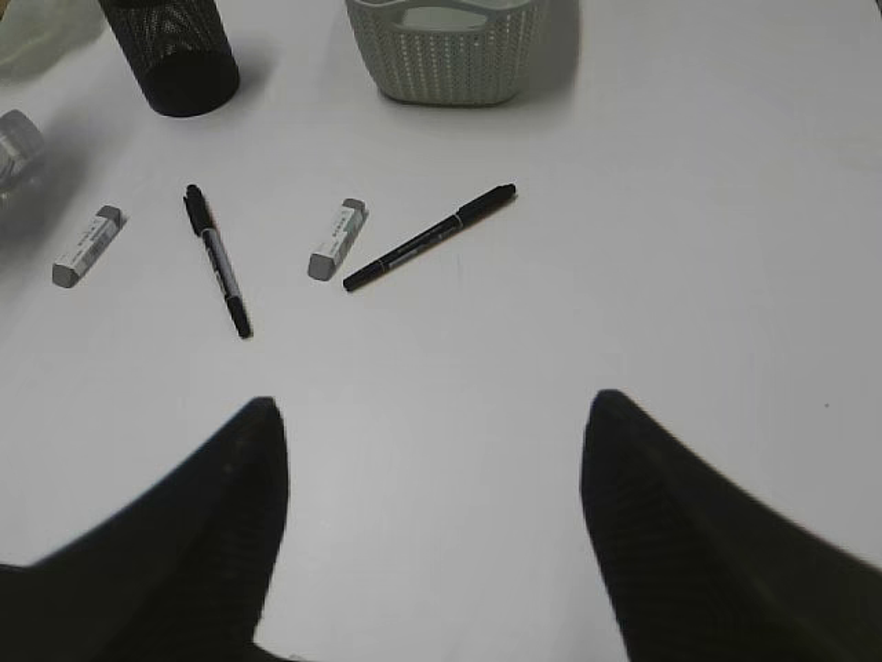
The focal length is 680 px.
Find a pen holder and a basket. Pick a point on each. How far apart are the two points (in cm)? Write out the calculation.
Pen holder: at (168, 48), depth ≈ 50.2 cm
Basket: at (449, 48), depth ≈ 47.1 cm
Offset across the image ≈ 20.7 cm
Depth offset = 50.2 − 47.1 = 3.1 cm
Distance = √(offset across the image² + depth offset²) = √(20.7² + 3.1²) = 20.9 cm
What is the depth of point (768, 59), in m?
0.536
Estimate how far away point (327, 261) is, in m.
0.433
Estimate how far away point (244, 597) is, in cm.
9.9
